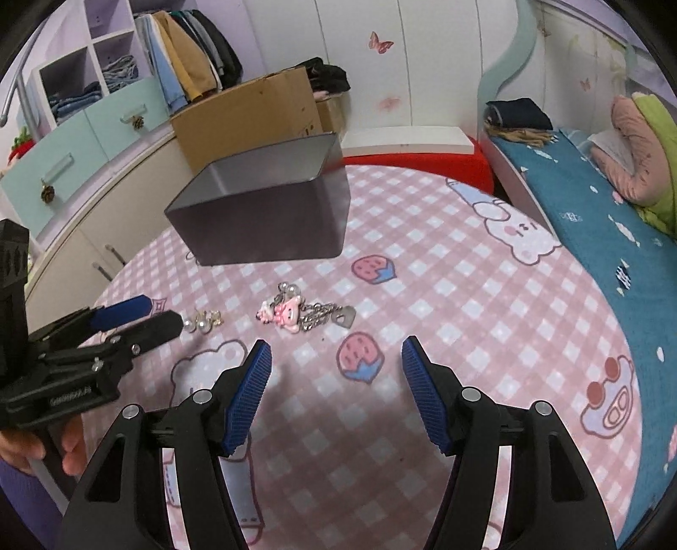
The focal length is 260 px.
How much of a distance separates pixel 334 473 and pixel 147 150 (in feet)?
3.37

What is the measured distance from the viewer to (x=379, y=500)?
0.300 feet

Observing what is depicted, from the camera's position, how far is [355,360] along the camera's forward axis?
14.4cm

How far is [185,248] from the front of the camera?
0.26 meters

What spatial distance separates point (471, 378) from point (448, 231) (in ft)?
0.39

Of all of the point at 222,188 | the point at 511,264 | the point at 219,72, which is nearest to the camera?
the point at 511,264

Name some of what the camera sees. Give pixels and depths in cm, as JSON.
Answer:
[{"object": "charm", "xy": [296, 315], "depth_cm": 16.6}]

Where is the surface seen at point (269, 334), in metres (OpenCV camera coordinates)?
(-0.043, 0.035, 0.168)

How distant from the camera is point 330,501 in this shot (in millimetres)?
95

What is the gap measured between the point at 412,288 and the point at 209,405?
5.44 inches

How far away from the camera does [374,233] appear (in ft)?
0.69

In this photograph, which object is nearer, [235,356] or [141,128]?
[235,356]

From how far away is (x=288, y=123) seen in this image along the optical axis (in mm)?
684

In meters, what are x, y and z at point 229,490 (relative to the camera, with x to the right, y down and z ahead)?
(-0.058, 0.117, 0.103)

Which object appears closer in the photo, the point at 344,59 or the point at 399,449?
the point at 399,449

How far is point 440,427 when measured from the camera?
0.222 feet

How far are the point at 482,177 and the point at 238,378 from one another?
129.0cm

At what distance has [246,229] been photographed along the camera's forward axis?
18.8 centimetres
